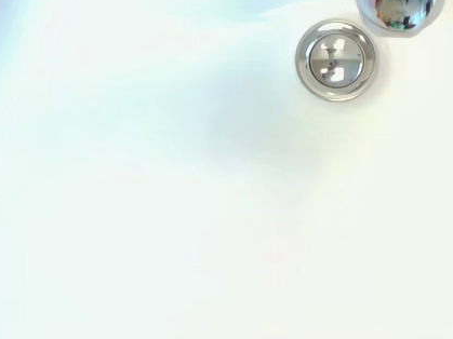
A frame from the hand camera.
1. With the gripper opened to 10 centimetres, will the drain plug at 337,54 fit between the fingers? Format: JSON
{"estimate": true}
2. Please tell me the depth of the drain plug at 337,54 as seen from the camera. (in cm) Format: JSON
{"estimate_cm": 41.4}
